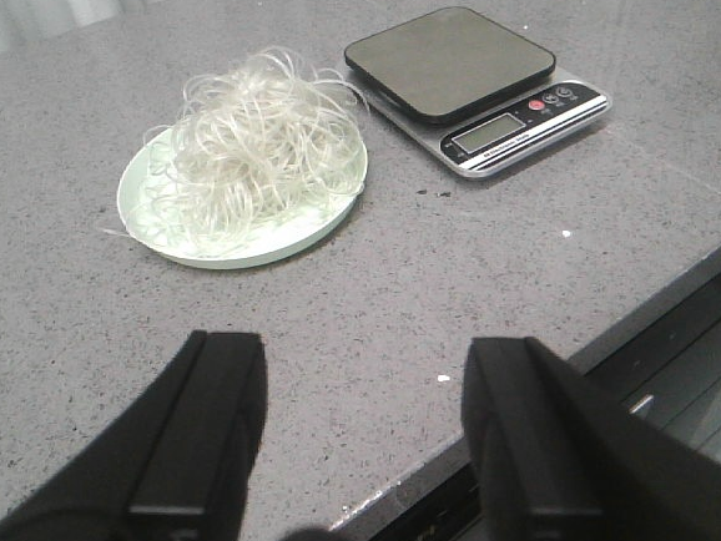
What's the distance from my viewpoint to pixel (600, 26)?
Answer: From the viewpoint of this photo, pixel (600, 26) is 58.1 centimeters away.
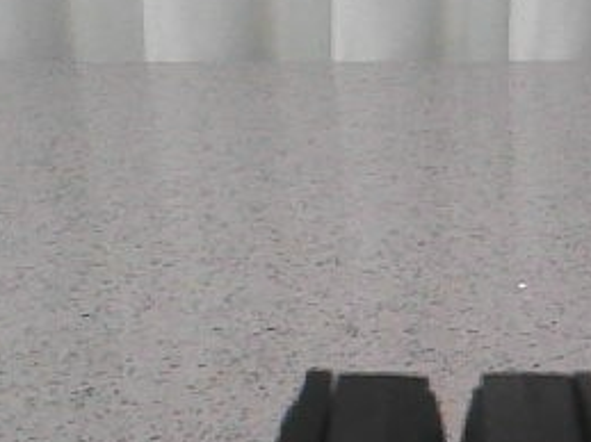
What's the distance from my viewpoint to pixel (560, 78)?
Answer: From the viewpoint of this photo, pixel (560, 78) is 72.0 centimeters away.
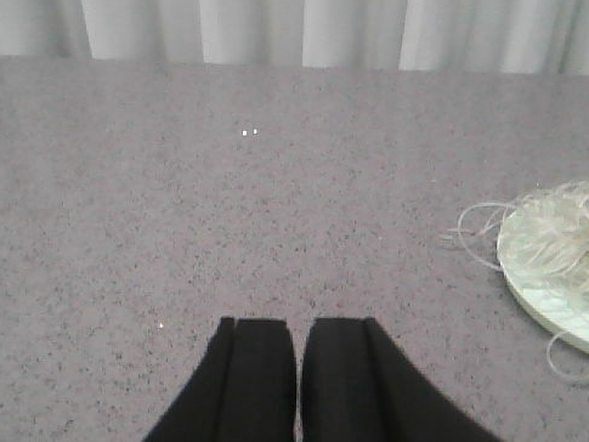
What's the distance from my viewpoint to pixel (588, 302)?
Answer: From the viewpoint of this photo, pixel (588, 302) is 40.7 centimeters away.
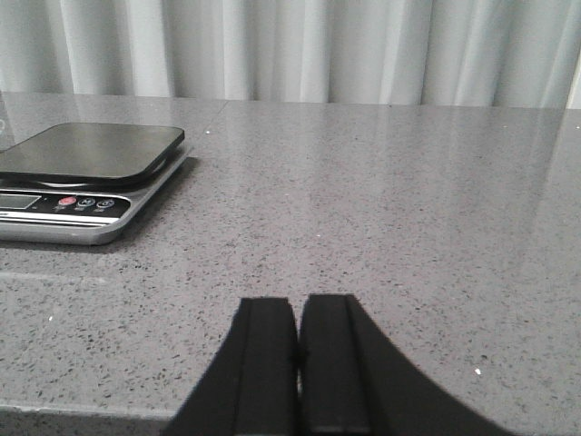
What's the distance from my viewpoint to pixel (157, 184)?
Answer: From the viewpoint of this photo, pixel (157, 184) is 36.8 centimeters away.
